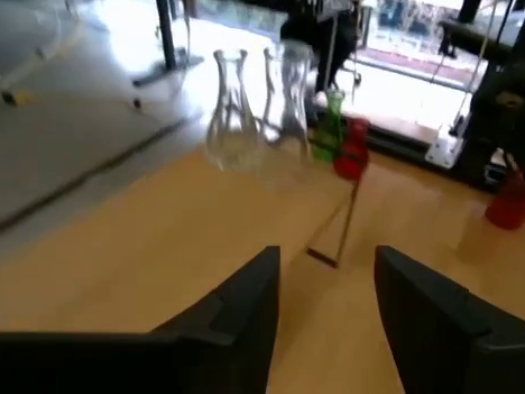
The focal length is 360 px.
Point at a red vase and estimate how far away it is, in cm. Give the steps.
Pixel: (352, 157)
Edges: (342, 144), (369, 154)
Apparent size = √((369 − 342)² + (154 − 144)²) = 29 px
True size ≈ 5.2 cm
Distance from the camera = focal length × true size / apparent size = 360 × 5.2 / 29 = 64.6 cm
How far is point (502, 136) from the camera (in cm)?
31.2
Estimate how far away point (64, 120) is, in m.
2.170
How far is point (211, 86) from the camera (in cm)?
271.1
